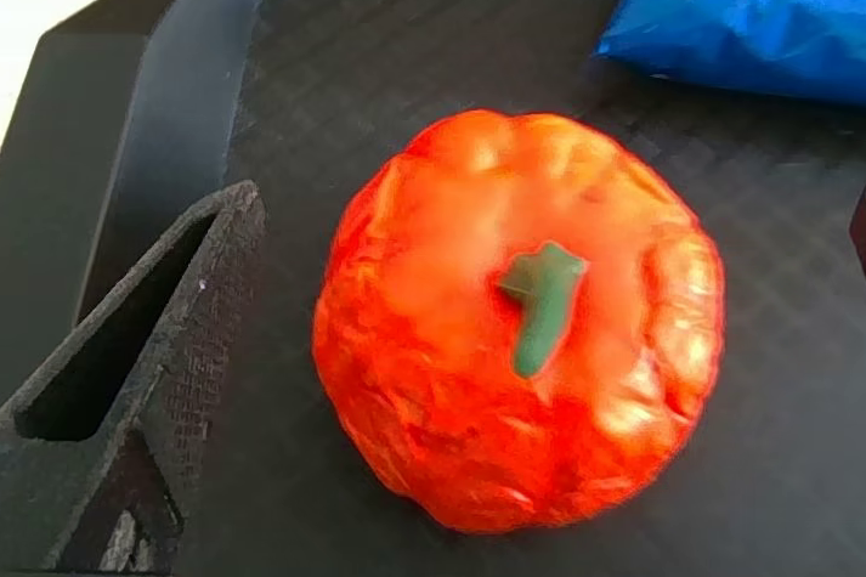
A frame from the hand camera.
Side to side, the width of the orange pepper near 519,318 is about 0.074 m.
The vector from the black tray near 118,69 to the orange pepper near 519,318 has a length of 0.121 m.
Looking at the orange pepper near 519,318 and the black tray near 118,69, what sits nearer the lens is the orange pepper.
